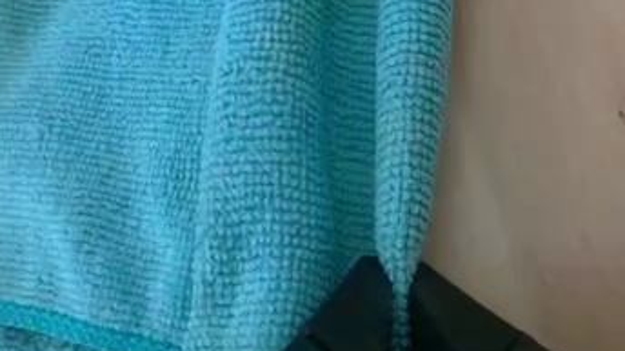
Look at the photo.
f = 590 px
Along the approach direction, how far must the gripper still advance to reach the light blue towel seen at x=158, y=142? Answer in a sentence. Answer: Along the tool axis, the light blue towel seen at x=158, y=142 sits beyond the tool tip by 2.5cm.
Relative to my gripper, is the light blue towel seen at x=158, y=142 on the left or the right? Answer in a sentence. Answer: Relative to the gripper, the light blue towel seen at x=158, y=142 is on the left.
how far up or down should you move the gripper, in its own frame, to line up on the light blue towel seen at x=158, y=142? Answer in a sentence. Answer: The gripper's vertical error to the light blue towel seen at x=158, y=142, expressed in its own frame, is 2.0cm up.
